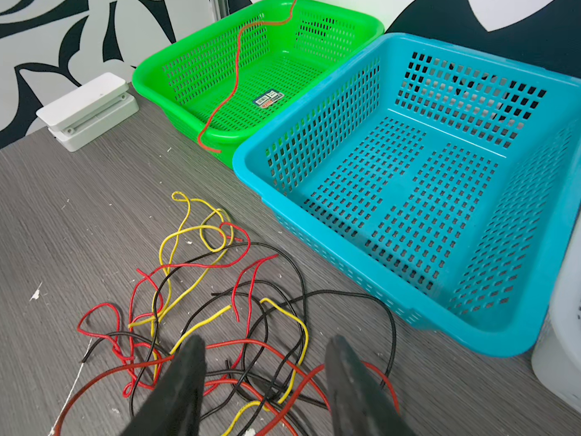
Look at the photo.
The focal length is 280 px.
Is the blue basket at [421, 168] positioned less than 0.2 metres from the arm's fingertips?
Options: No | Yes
No
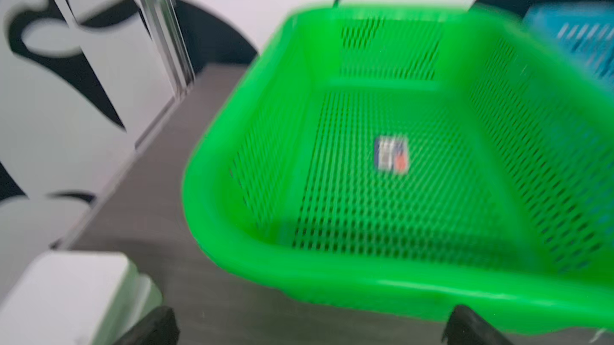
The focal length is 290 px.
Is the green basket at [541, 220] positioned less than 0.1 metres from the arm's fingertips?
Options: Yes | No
No
